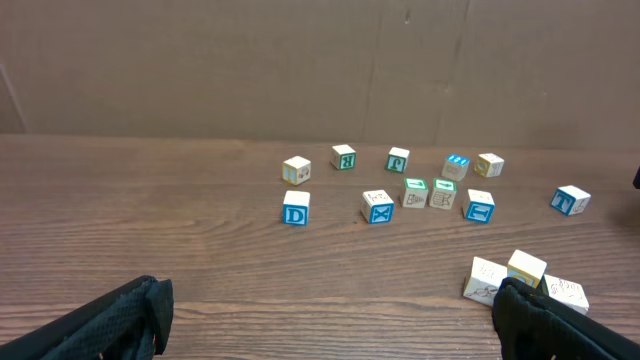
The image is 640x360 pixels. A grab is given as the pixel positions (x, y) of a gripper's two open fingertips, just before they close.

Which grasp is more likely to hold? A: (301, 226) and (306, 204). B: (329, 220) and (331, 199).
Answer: A

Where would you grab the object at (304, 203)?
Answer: [[277, 212], [317, 215]]

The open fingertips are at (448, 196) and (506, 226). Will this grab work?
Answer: No

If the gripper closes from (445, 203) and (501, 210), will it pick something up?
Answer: No

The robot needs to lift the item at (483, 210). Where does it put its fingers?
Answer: [[453, 216], [500, 209]]

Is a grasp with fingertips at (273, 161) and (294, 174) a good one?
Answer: No

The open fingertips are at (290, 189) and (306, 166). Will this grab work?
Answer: Yes

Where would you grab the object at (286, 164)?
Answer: [[277, 181], [315, 173]]

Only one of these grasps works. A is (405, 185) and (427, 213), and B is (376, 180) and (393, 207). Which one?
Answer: A

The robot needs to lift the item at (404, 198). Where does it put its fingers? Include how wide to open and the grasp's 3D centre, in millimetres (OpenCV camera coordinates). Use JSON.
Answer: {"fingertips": [[397, 185], [408, 212]], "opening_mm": 69, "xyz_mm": [113, 24, 451]}

